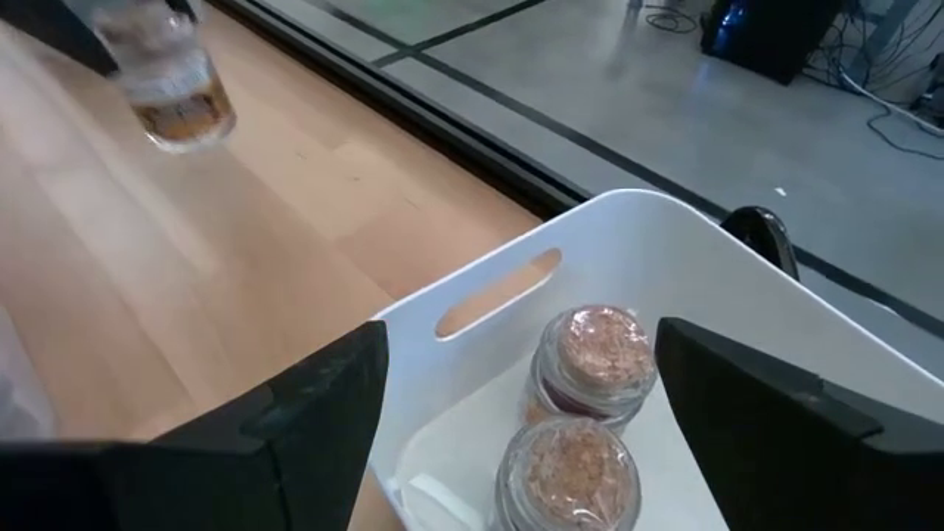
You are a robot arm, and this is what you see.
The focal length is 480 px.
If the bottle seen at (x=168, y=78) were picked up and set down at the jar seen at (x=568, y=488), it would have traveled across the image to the right.
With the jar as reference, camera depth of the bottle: farther.
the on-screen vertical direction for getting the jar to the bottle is up
